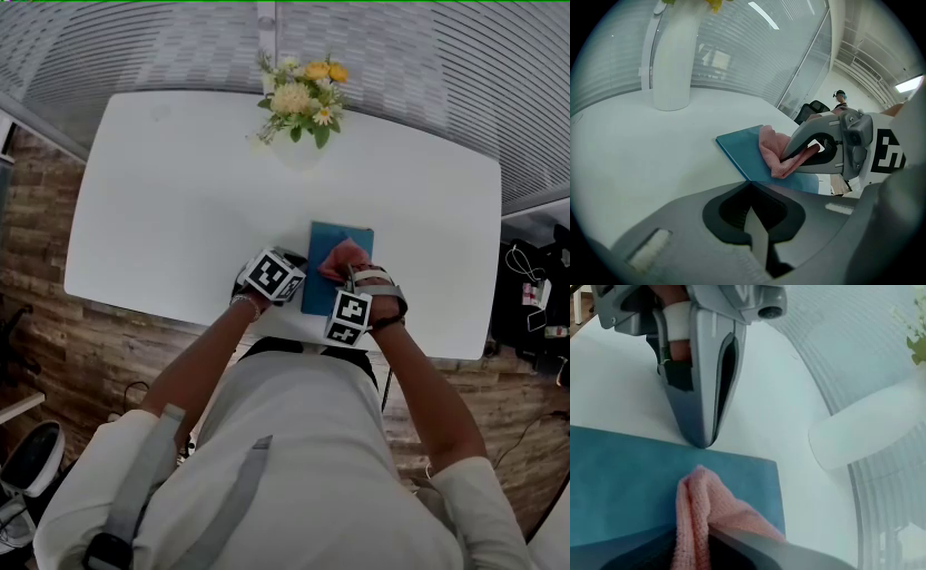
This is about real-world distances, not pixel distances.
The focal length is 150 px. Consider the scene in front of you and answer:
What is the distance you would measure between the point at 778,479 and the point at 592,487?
186mm

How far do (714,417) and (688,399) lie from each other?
0.098 ft

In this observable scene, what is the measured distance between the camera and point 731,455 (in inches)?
6.03

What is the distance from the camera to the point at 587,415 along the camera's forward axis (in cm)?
8.2

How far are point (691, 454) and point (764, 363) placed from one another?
0.998 feet

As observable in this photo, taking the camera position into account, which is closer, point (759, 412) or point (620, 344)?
point (620, 344)

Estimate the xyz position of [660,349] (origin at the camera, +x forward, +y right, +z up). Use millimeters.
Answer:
(82, -51, 52)

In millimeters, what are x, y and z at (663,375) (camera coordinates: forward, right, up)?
(86, -52, 36)

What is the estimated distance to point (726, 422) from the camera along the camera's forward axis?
0.183 metres

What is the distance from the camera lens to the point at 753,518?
115mm

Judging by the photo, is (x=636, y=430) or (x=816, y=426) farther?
(x=816, y=426)

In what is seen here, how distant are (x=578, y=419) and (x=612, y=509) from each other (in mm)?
84

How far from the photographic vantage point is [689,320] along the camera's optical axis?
0.220 ft

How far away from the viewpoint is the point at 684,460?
11.6 centimetres

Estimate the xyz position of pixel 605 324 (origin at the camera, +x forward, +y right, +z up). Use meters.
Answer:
(0.078, -0.105, 0.093)

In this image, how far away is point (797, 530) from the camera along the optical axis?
182 millimetres

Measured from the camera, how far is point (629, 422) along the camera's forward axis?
0.349 feet

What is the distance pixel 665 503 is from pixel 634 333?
0.440ft

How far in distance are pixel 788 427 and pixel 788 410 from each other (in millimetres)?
44

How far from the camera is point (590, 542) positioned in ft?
0.140

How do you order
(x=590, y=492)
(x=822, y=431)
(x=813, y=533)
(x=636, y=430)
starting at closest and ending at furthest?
(x=590, y=492) → (x=636, y=430) → (x=813, y=533) → (x=822, y=431)

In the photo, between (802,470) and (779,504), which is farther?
(802,470)

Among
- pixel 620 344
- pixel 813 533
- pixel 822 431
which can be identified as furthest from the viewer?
pixel 822 431
